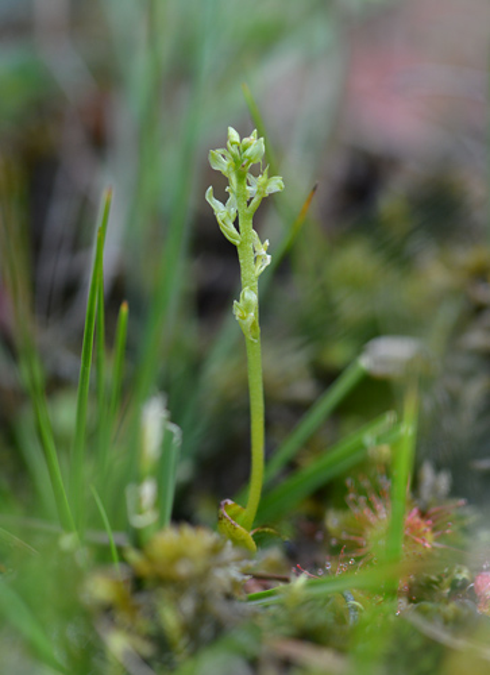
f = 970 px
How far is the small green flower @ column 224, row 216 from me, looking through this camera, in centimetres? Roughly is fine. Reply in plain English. The small green flower @ column 224, row 216 sits about 14 cm away.
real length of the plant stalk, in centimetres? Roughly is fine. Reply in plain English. Roughly 5 cm.
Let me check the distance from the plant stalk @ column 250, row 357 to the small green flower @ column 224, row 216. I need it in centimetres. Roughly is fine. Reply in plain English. About 2 cm.
